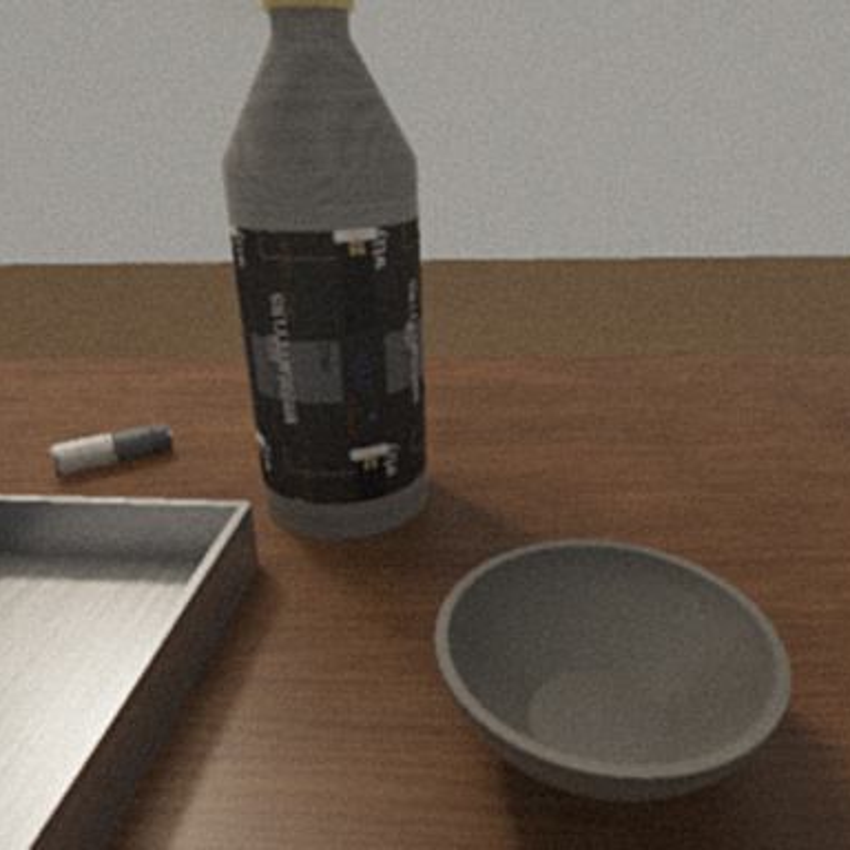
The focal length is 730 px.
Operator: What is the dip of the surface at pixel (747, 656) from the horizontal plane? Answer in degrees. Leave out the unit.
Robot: 63
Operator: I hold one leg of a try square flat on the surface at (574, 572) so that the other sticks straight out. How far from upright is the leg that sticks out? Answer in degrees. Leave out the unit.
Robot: 64
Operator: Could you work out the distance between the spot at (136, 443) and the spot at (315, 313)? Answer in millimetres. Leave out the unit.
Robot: 144
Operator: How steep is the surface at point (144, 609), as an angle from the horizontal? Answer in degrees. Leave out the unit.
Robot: 0
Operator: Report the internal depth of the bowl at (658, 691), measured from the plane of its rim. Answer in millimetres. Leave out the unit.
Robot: 29
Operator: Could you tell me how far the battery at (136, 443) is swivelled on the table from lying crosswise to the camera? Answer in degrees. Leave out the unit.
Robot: 29
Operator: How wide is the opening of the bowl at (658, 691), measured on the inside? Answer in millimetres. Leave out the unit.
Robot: 80
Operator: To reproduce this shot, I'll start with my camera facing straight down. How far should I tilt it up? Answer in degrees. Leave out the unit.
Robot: 66
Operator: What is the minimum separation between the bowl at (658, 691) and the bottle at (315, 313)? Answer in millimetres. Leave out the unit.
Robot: 75
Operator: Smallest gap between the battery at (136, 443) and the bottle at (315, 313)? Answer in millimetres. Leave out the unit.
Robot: 63
